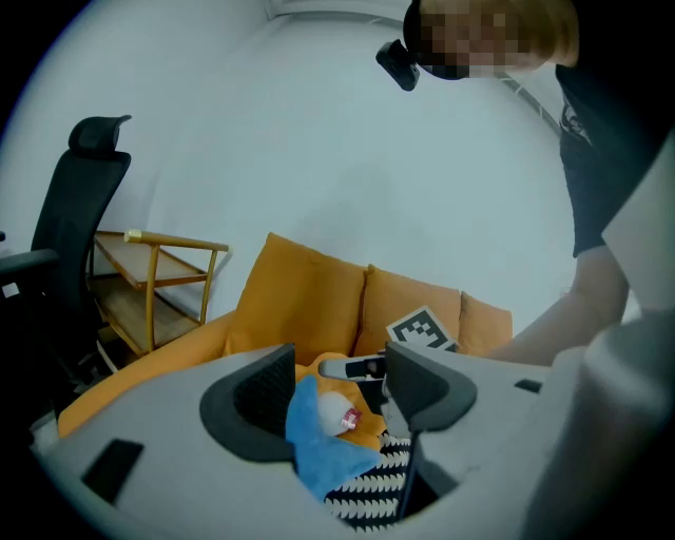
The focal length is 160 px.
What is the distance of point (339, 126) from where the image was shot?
0.520 m

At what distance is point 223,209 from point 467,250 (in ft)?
3.301

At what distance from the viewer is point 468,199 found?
20.68 inches

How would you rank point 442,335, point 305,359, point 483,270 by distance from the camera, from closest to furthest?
point 442,335 < point 305,359 < point 483,270

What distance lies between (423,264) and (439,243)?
105 millimetres

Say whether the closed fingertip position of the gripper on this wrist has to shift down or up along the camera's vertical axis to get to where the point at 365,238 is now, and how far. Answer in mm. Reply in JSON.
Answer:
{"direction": "up", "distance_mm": 154}

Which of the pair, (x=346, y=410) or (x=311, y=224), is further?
(x=311, y=224)

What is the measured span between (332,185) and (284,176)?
0.624ft

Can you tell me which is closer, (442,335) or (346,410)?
(442,335)

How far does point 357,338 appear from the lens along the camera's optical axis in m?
0.427

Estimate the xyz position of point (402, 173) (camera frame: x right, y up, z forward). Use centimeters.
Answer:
(23.9, 35.7, 53.1)

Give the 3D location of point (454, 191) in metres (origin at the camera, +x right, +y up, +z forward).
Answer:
(0.463, 0.308, 0.527)

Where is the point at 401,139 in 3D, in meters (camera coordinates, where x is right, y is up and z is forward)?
(0.251, 0.518, 0.519)

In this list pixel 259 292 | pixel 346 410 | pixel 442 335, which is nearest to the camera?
pixel 442 335

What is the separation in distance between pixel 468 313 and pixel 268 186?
2.913 feet

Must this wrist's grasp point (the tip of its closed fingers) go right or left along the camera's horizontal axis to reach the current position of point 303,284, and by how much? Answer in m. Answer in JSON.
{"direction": "left", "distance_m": 0.109}

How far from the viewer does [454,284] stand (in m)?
0.542

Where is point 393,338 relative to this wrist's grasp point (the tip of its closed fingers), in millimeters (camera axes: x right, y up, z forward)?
(62, -38, 80)

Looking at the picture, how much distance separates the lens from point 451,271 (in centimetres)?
54.3

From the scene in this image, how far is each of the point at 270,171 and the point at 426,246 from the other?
659 mm

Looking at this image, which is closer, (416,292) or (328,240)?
(416,292)

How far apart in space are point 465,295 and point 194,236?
1146 mm

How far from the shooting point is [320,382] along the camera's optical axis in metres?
0.317

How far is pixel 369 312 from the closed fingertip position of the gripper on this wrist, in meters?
0.337

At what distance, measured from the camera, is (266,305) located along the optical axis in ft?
1.350

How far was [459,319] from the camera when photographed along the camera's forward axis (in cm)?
47.5

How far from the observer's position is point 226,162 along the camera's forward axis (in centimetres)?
53.4
